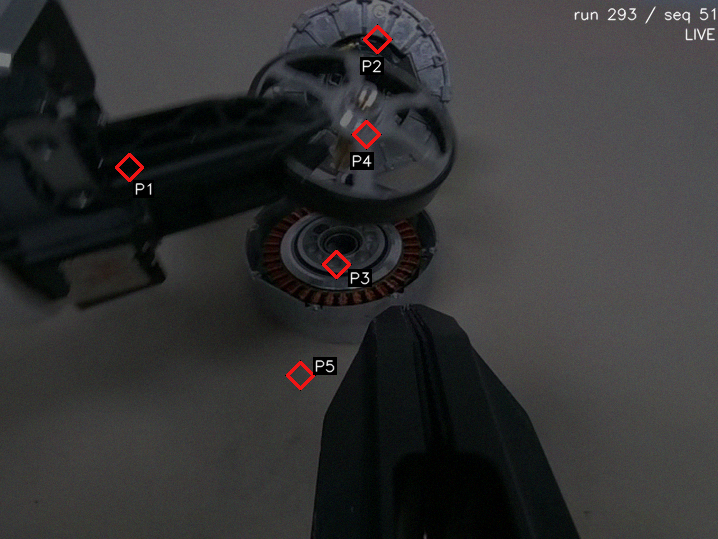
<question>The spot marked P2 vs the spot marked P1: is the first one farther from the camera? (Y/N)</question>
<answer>Y</answer>
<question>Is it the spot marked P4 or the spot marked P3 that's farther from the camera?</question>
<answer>the spot marked P3</answer>
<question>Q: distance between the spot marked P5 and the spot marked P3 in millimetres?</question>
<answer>roughly 52 mm</answer>
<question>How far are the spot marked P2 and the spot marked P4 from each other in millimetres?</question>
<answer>roughly 107 mm</answer>
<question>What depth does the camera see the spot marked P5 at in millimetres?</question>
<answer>roughly 190 mm</answer>
